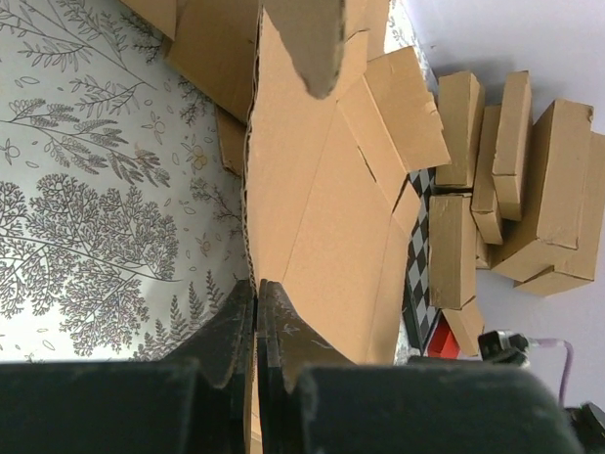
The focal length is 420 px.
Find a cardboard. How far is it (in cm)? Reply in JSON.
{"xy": [514, 118], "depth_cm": 64.3}
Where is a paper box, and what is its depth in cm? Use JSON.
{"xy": [483, 203], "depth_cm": 65.9}
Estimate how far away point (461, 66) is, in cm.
74.0
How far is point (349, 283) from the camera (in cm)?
45.3
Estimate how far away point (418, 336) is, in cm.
66.0
